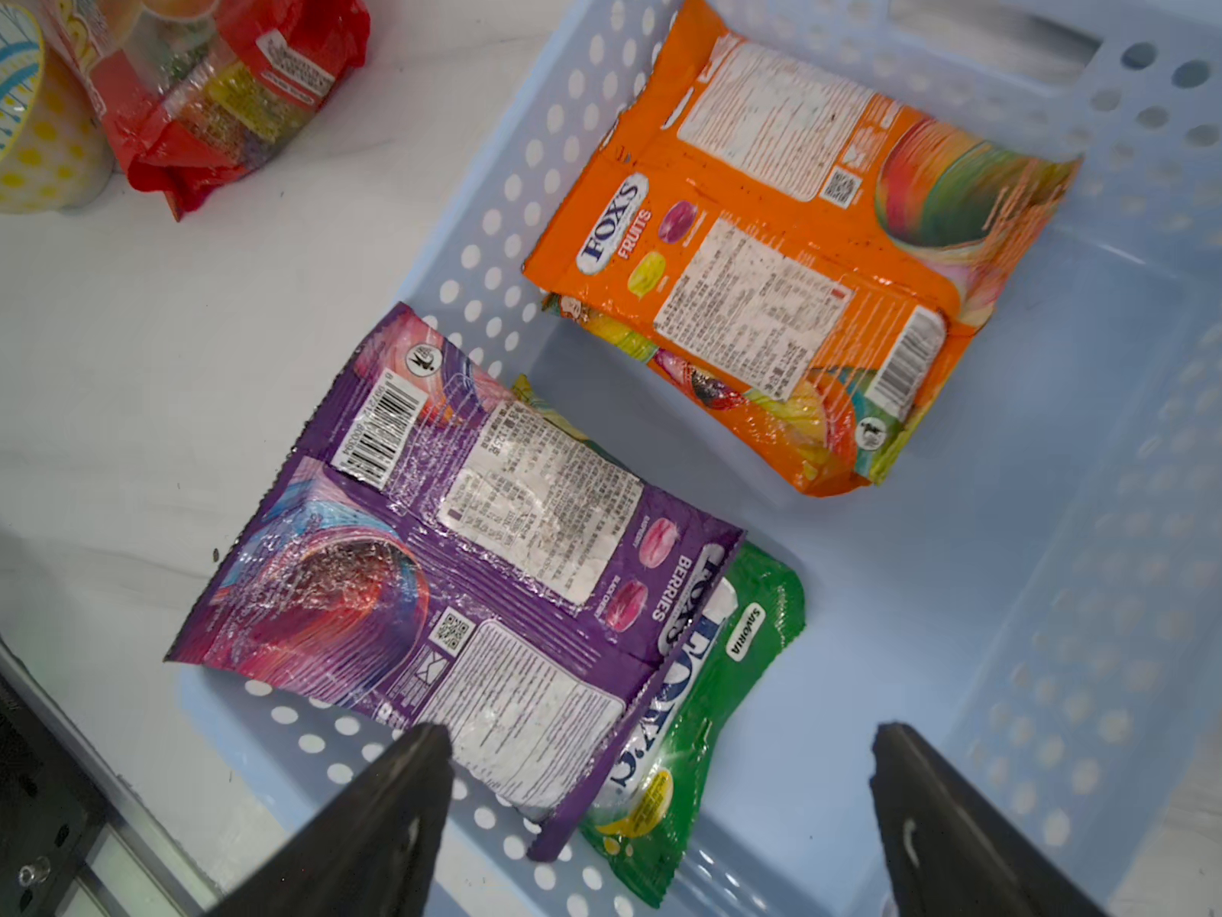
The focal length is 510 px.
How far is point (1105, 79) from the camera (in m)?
0.165
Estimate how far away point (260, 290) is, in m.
0.297
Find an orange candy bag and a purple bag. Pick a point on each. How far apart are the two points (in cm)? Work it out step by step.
Orange candy bag: at (790, 237), depth ≈ 19.4 cm
Purple bag: at (460, 575), depth ≈ 18.2 cm
Difference in the image plane ≈ 16.7 cm
Depth difference = 19.4 - 18.2 = 1.2 cm
Straight-line distance = sqrt(difference in the image plane^2 + depth difference^2) = sqrt(16.7^2 + 1.2^2) = 16.7 cm
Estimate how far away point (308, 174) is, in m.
0.302
